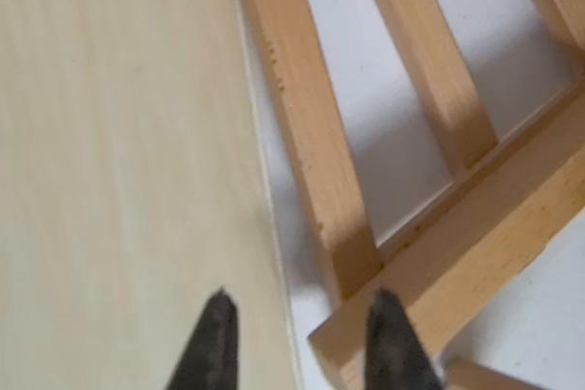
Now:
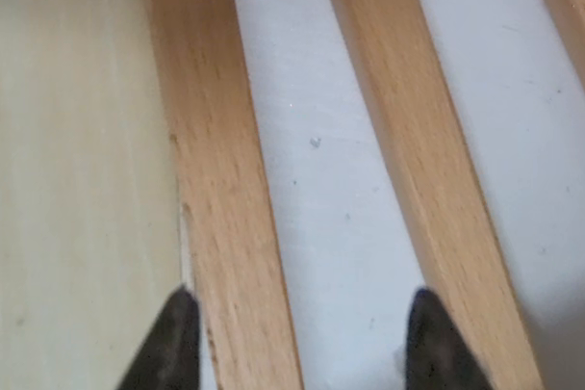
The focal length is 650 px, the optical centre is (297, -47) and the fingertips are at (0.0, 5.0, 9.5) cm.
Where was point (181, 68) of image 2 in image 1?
out of view
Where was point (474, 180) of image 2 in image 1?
out of view
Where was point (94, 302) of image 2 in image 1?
[185, 56]
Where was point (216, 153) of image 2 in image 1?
out of view
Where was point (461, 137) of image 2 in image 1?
out of view
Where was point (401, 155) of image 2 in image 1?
out of view
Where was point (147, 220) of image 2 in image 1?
out of view
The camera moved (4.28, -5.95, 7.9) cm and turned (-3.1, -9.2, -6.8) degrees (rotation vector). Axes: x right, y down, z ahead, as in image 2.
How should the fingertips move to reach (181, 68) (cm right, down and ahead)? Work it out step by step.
Same point in image 1: out of view, so can't triangulate
Depth by eye ≈ 13.5 cm
Right of the camera ≈ -2.4 cm
Down from the camera ≈ 2.2 cm
Offset = (right, down, depth) - fingertips = (-2.4, 2.2, 13.5) - (0.0, 5.0, 9.5) = (-2.4, -2.8, 4.0) cm
If I closed now, would that point be between the fingertips? no
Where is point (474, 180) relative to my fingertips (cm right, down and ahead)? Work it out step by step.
Same point in image 1: out of view, so can't triangulate
Depth by eye ≈ 16.9 cm
Right of the camera ≈ 4.6 cm
Down from the camera ≈ 5.5 cm
Offset = (right, down, depth) - fingertips = (4.6, 5.5, 16.9) - (0.0, 5.0, 9.5) = (4.6, 0.5, 7.4) cm
If I closed now, would that point be between the fingertips? no
